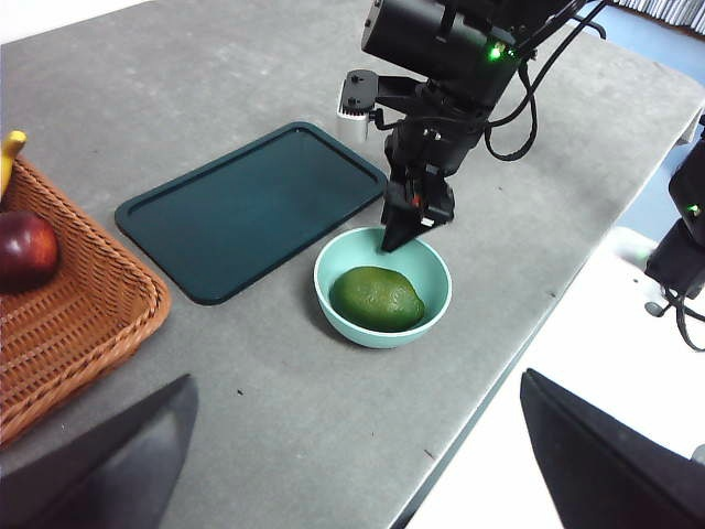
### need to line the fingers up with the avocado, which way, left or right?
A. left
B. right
B

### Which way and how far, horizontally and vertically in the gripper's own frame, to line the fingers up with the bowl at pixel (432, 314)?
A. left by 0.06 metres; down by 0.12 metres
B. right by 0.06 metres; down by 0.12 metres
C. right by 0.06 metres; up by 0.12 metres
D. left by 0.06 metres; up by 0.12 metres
B

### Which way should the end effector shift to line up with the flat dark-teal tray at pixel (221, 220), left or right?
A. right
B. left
B

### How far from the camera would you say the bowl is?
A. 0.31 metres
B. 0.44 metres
B

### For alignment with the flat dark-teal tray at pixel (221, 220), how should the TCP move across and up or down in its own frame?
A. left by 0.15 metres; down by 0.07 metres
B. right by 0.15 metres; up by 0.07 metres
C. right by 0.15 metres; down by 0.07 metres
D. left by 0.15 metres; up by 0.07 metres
A

